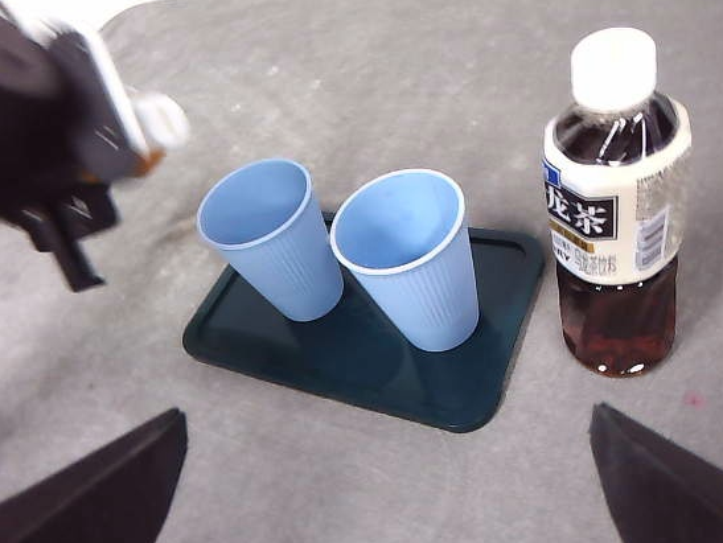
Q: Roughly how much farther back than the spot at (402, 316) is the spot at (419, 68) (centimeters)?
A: 25.7 centimetres.
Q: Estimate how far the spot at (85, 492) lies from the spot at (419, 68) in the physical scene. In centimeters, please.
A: 60.4 centimetres.
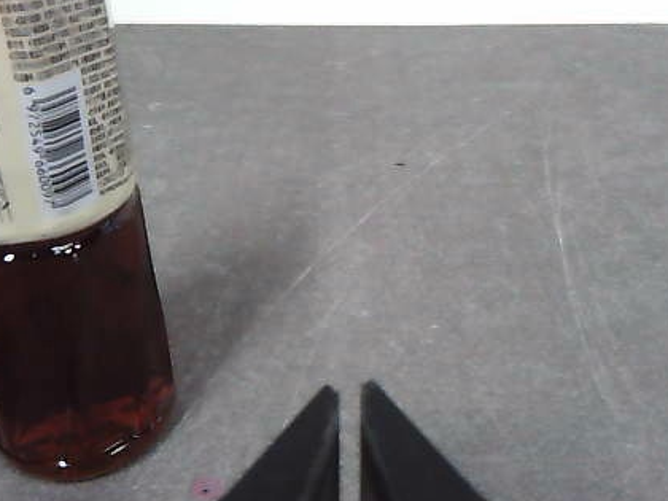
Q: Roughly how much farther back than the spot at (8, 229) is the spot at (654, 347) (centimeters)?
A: 11.7 centimetres.
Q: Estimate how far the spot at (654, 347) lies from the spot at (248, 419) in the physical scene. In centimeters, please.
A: 17.6 centimetres.
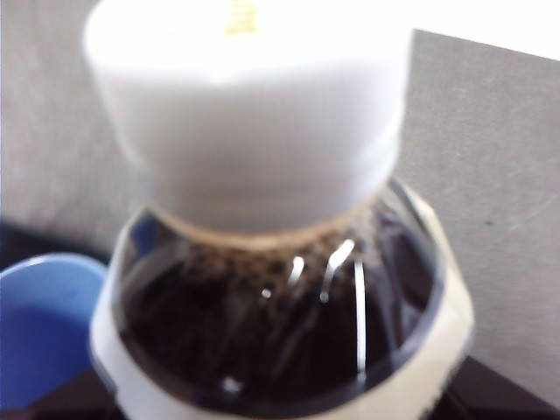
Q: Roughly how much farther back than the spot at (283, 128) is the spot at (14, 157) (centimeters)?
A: 7.0 centimetres.
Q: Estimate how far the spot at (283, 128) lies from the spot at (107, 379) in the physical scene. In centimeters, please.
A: 24.6 centimetres.
